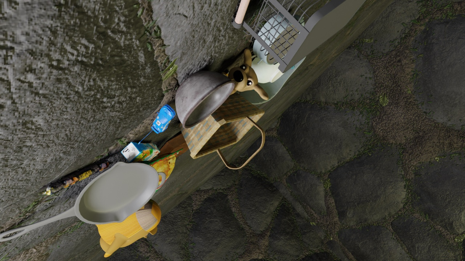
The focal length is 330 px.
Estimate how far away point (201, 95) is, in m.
0.677
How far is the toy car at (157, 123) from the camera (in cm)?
71.7
